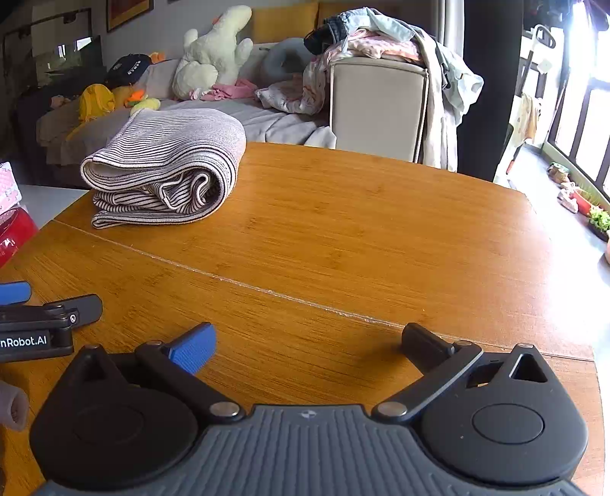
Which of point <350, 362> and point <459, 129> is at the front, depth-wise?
point <350, 362>

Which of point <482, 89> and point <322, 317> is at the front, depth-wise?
point <322, 317>

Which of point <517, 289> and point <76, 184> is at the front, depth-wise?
point <517, 289>

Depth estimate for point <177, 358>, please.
roughly 9.1 cm

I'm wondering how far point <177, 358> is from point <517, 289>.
roughly 22.6 cm

